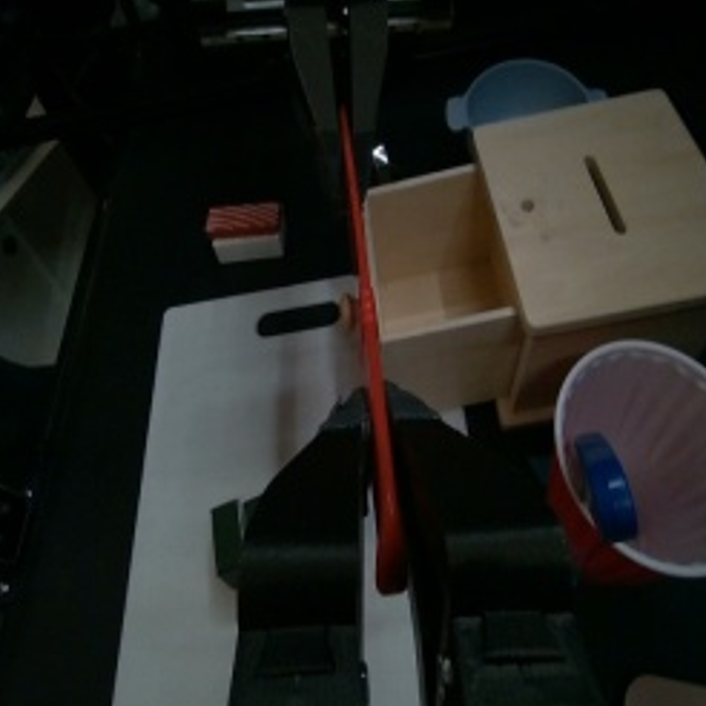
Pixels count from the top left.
The actual distance between the spot at <205, 466> and the spot at <408, 540> is close to 30.1 centimetres.
The estimated depth of the spot at <684, 331> from the camera is 29.6 centimetres.
The distance from the camera to the spot at <632, 558> is 22.2 centimetres.
By my estimate, the spot at <176, 414> is 39.1 centimetres from the camera.
The range from the camera to the spot at <408, 540> is 10.1 centimetres.
The camera is separated from the spot at <205, 466> by 36.7 centimetres.
The image puts the spot at <176, 391> at a depth of 40.2 centimetres.
